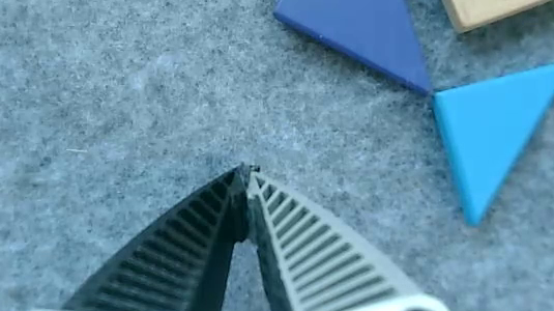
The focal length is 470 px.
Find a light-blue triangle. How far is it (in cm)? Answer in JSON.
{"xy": [488, 119], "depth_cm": 11.4}
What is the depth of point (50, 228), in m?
0.143
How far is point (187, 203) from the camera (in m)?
0.110
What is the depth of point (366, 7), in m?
0.121
